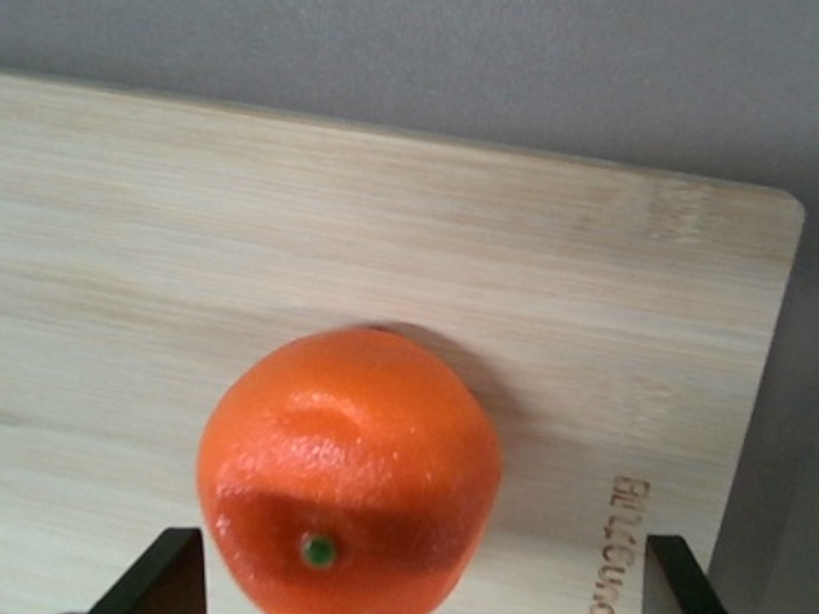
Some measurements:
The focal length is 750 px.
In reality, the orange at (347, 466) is 7.0 cm wide.
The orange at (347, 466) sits 16.6 cm from the camera.
